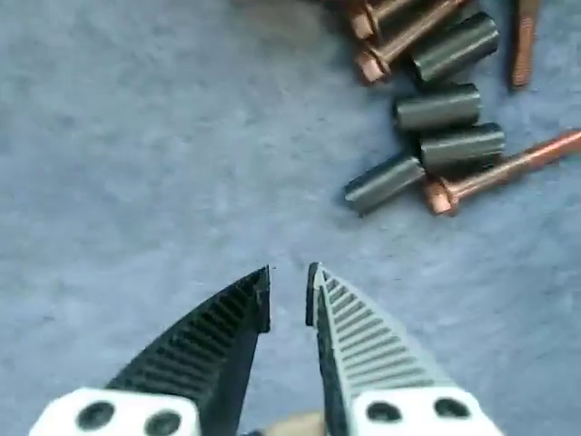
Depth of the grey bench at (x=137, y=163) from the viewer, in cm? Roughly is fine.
roughly 18 centimetres
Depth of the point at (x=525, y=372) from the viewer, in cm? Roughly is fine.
roughly 21 centimetres
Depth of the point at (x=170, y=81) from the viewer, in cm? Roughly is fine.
roughly 17 centimetres
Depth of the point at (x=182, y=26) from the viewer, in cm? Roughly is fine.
roughly 17 centimetres
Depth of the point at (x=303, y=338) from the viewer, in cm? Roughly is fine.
roughly 21 centimetres
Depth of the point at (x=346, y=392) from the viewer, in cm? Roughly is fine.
roughly 8 centimetres
